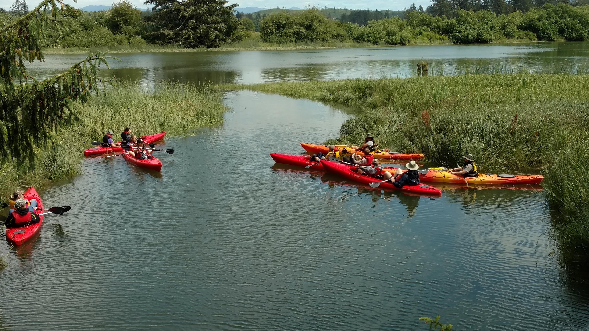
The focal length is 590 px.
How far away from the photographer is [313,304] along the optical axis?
7.41m

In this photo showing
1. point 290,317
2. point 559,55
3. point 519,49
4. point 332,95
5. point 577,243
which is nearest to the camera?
point 290,317

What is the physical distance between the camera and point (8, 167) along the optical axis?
11.3 m

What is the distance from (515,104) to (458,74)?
9.10 metres

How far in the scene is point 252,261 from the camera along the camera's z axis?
8.75 meters

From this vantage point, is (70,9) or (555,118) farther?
(555,118)

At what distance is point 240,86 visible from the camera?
101ft

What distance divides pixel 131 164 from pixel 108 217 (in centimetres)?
434

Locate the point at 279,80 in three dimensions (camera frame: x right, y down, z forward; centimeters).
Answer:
(-84, -483, 3337)

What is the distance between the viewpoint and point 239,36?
6527 cm

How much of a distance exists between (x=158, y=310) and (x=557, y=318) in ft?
15.5

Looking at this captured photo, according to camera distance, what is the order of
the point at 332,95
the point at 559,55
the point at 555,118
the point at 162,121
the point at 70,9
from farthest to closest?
the point at 559,55 > the point at 332,95 > the point at 162,121 > the point at 555,118 > the point at 70,9

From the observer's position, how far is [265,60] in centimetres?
4885

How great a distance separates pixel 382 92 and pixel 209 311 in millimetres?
16380

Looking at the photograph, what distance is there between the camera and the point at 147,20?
61969mm

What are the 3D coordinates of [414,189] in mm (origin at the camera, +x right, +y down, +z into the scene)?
(2486, 498, 12488)

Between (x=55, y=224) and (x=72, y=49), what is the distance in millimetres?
48900

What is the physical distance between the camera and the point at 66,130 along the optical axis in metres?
16.5

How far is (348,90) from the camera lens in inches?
997

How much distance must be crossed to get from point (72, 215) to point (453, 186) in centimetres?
790

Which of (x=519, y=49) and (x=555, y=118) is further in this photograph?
(x=519, y=49)

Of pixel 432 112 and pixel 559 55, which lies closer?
pixel 432 112

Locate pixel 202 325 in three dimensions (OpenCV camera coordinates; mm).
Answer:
(-1065, 1847, 6899)
